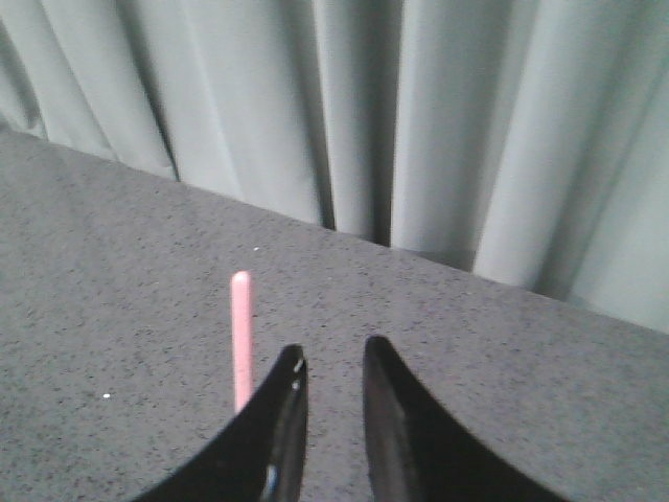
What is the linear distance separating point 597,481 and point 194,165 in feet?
1.567

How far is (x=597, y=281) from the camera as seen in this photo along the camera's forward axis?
1.441 feet

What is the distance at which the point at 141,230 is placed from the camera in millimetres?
545

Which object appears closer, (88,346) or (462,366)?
(462,366)

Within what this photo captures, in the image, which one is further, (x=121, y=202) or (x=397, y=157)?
(x=121, y=202)

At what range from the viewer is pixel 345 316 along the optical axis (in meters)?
0.440

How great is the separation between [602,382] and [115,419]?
356 mm

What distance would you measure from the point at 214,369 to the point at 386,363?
335 mm

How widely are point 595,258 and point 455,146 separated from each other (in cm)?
15.0

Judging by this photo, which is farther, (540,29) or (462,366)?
(462,366)

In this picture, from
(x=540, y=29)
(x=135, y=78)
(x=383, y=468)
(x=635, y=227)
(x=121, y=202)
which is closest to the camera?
(x=383, y=468)

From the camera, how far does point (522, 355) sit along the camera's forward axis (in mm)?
400

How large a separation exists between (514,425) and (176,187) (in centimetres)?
43.5

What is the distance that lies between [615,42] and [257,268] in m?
0.335

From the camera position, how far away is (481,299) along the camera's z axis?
0.445 meters

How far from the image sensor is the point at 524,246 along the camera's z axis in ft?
1.424

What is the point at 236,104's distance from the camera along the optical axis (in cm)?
47.7

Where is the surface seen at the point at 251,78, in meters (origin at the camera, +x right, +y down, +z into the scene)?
(-0.070, -0.140, 0.451)

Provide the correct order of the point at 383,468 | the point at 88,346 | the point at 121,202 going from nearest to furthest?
the point at 383,468
the point at 88,346
the point at 121,202

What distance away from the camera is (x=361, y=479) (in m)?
0.336

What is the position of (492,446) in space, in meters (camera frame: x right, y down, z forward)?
(0.108, 0.139, 0.347)

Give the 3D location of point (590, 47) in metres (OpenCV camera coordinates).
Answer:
(0.161, -0.119, 0.324)

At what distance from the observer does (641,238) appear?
1.280ft
